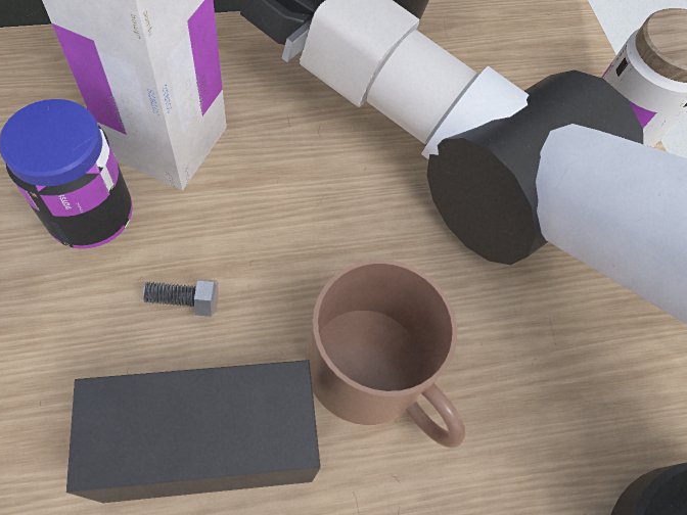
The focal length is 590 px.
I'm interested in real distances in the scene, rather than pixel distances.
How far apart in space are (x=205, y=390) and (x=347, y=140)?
271 mm

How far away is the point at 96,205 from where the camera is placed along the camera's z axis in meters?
0.399

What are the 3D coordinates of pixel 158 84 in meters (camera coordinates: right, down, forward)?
(-0.118, -0.111, 0.368)

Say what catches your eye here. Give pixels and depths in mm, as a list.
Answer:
- mug (384, 347): 430 mm
- bolt (185, 295): 416 mm
- box (192, 431): 319 mm
- jar (66, 172): 359 mm

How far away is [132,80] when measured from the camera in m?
0.372

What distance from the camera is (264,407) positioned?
32.9 cm

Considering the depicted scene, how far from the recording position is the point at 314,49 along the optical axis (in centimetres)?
43.9

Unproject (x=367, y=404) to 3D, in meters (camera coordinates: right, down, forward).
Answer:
(0.014, 0.088, 0.354)

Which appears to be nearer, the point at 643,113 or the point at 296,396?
the point at 296,396

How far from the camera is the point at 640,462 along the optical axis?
418mm

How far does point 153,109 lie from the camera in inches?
15.40

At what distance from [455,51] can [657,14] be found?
17.4 cm

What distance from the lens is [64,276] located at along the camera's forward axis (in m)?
0.431

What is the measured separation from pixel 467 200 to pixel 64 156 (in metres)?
0.276

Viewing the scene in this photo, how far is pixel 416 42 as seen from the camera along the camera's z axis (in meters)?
0.423

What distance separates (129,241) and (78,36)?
156mm

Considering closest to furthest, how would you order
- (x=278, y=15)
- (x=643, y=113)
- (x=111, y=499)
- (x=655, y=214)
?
1. (x=655, y=214)
2. (x=111, y=499)
3. (x=278, y=15)
4. (x=643, y=113)

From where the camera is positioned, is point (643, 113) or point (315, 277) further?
point (643, 113)
